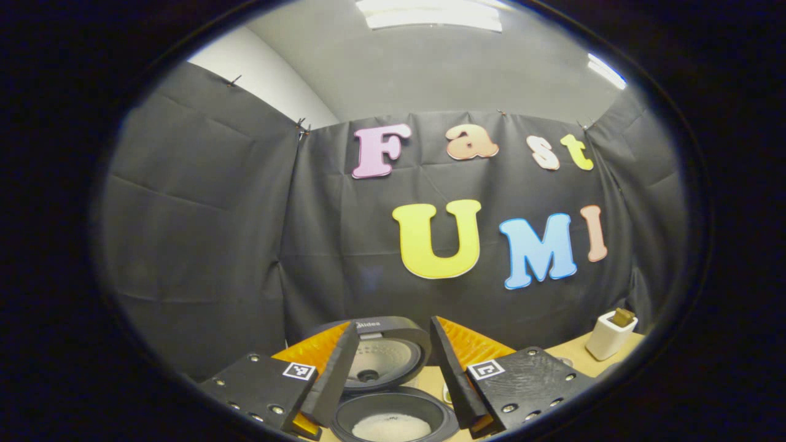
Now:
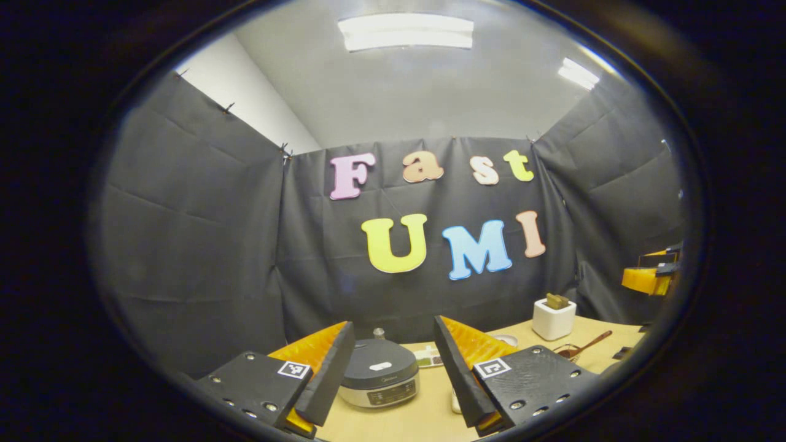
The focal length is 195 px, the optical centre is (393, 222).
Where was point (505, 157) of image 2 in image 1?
[562, 140]
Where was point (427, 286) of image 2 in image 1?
[476, 298]
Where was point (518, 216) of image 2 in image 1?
[583, 210]
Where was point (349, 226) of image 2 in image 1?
[376, 213]
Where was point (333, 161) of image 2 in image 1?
[357, 133]
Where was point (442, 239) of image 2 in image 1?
[499, 234]
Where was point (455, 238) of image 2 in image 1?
[515, 234]
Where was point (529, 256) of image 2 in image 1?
[592, 261]
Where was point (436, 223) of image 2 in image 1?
[491, 214]
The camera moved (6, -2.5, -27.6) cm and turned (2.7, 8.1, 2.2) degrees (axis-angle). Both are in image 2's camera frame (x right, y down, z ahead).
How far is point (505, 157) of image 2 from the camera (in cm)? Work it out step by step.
Match in image 1: (562, 140)
Lens distortion: too large to triangulate
Depth by eye ≈ 117.2 cm
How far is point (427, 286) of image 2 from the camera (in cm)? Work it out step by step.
Match in image 1: (476, 298)
Lens distortion: too large to triangulate
Depth by eye ≈ 94.0 cm
